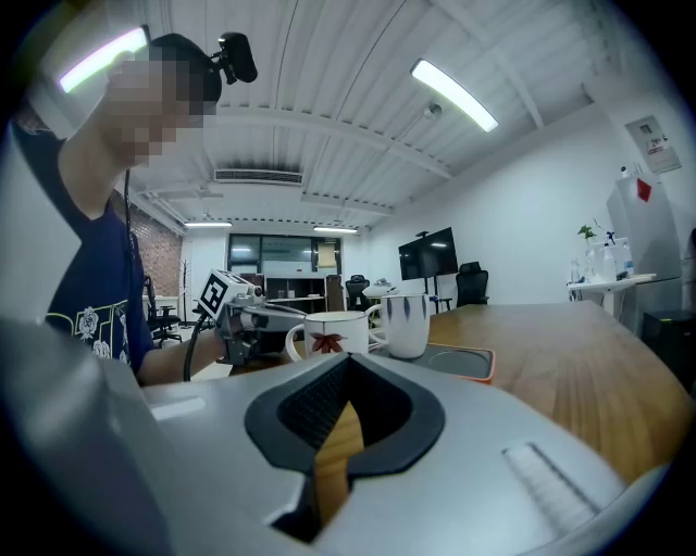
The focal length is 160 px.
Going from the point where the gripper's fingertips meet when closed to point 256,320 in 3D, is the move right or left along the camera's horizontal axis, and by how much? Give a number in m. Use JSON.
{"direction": "left", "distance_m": 0.117}

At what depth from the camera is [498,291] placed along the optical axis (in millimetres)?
1867

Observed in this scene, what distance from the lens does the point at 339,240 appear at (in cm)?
492.5

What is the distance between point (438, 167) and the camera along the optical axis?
2.249m

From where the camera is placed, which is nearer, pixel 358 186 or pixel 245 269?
pixel 358 186

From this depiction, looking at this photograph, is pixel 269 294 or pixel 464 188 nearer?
pixel 269 294

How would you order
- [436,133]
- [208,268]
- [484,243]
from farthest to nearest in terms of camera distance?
[208,268], [484,243], [436,133]

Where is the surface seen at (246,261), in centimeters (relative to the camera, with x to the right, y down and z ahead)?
(-295.1, -38.9, 420.0)

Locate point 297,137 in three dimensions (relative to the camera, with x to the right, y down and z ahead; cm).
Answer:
(-74.3, -194.1, 185.0)

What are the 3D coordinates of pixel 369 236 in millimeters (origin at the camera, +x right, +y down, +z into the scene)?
(603, -1227, 5088)

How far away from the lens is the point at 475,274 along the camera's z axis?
2.009 meters

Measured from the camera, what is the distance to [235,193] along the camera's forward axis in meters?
2.554

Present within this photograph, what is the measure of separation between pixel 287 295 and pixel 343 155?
2.313 meters

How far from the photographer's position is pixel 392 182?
3020mm

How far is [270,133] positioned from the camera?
1.678m

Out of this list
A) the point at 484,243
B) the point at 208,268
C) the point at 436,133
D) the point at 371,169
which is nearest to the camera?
the point at 436,133

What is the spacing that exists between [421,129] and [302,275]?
2596mm

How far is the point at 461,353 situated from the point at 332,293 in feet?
6.610

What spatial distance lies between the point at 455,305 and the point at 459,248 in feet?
3.186

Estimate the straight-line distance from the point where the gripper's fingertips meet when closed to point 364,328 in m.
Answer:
0.080

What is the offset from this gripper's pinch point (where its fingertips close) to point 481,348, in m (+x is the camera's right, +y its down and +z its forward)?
(0.255, 0.086, 0.139)

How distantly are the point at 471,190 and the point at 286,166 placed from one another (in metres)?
3.152

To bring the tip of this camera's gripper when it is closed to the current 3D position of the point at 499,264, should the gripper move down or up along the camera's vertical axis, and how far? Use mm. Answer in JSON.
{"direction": "up", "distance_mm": 202}

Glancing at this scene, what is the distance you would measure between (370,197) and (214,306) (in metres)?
3.917

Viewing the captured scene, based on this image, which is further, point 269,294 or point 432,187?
point 432,187

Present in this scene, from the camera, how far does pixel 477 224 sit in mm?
2141

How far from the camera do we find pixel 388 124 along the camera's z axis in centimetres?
168.9
